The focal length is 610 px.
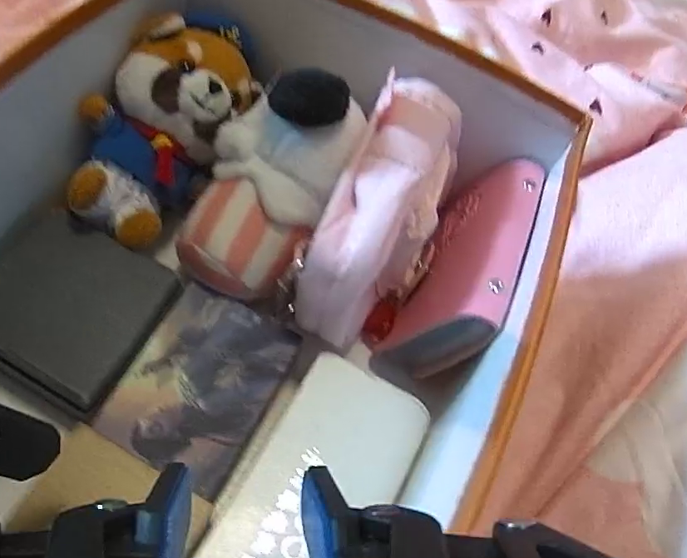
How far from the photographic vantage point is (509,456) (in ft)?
0.881

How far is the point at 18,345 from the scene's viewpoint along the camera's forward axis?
0.229m

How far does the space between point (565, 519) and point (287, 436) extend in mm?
123

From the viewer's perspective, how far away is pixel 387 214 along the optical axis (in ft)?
0.793

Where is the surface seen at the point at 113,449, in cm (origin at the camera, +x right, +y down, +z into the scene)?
(-8.2, 6.1, 20.8)

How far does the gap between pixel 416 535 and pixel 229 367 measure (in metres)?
0.179

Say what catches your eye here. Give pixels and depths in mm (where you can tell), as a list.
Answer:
- illustrated card (201, 379): 250 mm
- orange-rimmed box (534, 371)
- pink case (476, 263): 261 mm
- red-panda plush (168, 121): 277 mm
- pale pink pouch (384, 204): 243 mm
- long white case (356, 427): 250 mm

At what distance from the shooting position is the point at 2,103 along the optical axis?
8.42 inches

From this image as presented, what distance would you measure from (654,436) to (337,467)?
0.139 meters

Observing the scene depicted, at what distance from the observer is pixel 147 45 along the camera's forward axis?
0.279 metres

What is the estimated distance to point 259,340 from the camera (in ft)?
0.874

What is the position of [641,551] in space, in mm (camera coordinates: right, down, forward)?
(127, 106, 218)

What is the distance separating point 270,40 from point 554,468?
24.9 centimetres

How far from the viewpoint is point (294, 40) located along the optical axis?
0.993 ft

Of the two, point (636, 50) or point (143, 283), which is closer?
point (143, 283)

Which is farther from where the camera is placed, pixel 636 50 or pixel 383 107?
pixel 636 50

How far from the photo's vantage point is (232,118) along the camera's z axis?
29.3 centimetres

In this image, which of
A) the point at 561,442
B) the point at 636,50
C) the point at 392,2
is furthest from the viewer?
the point at 636,50
